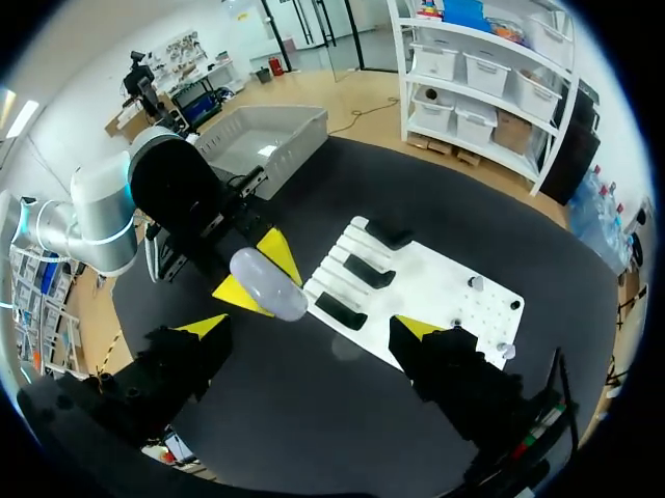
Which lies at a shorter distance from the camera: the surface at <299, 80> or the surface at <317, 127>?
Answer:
the surface at <317, 127>
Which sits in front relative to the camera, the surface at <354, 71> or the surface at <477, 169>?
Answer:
the surface at <477, 169>
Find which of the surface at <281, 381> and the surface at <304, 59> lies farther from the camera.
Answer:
the surface at <304, 59>
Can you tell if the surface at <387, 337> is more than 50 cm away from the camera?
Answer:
no
